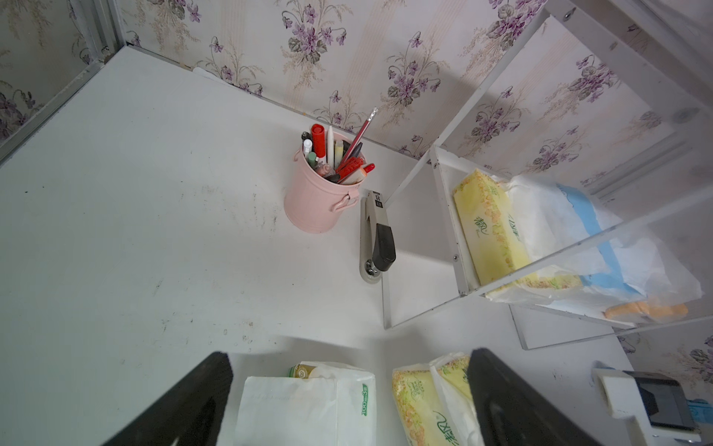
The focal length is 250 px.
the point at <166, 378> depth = 245 mm
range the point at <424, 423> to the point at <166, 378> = 255 mm
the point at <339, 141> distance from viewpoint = 347 mm
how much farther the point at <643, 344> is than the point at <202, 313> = 320 mm
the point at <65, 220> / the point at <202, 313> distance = 176 mm
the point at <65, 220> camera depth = 275 mm
